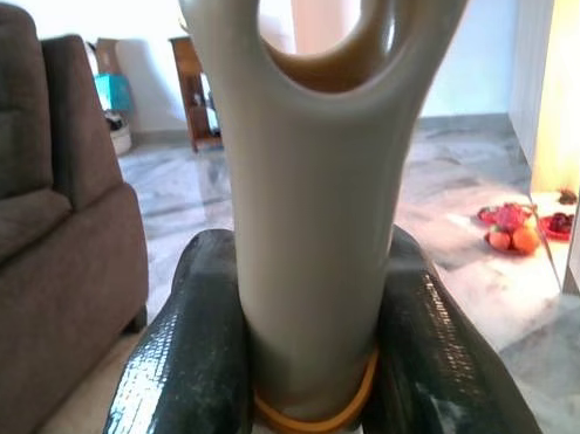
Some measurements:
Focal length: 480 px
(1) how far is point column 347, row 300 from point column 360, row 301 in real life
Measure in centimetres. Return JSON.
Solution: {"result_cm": 0.2}
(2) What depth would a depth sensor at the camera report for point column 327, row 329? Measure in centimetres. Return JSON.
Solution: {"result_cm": 6.3}
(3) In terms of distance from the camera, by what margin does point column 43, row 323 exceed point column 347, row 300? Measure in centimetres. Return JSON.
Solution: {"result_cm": 89.0}
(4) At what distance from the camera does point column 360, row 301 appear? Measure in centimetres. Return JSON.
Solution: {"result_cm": 6.2}
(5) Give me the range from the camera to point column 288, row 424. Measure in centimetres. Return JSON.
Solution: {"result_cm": 6.9}
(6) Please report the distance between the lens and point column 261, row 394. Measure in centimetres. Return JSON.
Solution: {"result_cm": 6.9}
